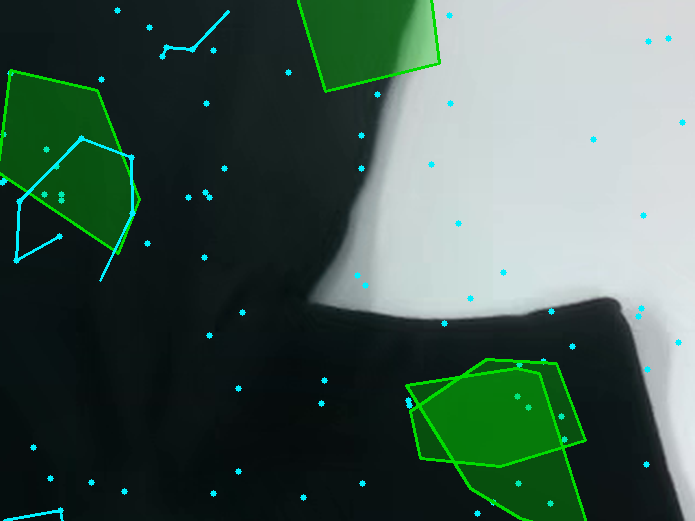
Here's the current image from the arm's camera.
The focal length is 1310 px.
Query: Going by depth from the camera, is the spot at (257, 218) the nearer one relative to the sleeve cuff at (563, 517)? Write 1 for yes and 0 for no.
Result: 0
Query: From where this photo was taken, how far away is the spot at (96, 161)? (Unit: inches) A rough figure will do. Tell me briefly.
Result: Maybe 13in.
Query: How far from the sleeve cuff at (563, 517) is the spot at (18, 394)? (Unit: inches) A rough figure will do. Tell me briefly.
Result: Straight line: 5in.
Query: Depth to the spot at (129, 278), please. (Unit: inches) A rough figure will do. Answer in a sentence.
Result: The depth is 12in.
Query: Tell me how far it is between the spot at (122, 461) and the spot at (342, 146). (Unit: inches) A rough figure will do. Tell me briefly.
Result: Just about 4in.
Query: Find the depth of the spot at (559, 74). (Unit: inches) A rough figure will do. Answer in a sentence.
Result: I'd estimate 12in.
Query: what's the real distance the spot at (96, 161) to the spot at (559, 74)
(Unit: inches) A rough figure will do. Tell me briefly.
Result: Roughly 4in in a straight line.
